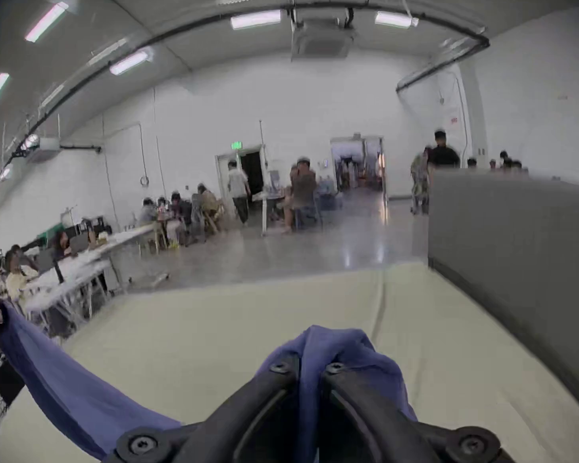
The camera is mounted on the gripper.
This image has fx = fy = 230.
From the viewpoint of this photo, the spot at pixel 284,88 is 6.06 m away.
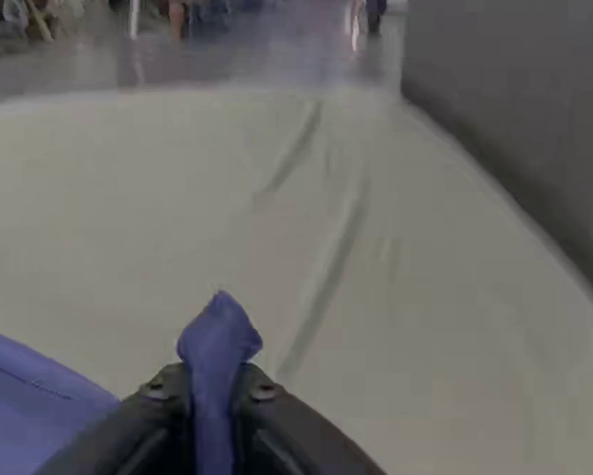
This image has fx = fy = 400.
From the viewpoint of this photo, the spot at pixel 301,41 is 4.06 m away.
